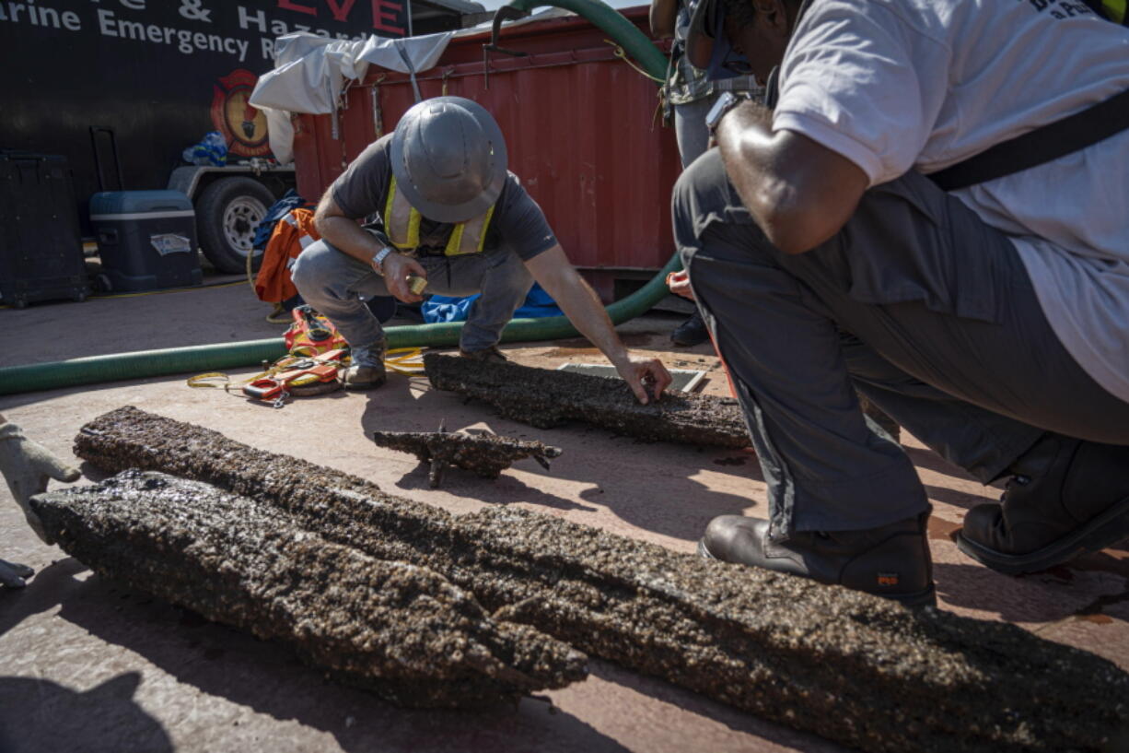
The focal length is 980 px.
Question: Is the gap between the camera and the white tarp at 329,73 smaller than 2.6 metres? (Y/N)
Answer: N

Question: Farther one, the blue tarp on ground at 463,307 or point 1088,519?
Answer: The blue tarp on ground at 463,307

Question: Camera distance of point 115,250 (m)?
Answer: 4.048 metres

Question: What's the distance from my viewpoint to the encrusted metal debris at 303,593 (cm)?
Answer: 135.7 centimetres

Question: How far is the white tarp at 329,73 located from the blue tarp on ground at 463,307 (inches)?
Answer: 49.2 inches

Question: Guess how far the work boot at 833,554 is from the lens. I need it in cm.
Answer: 142.2 centimetres

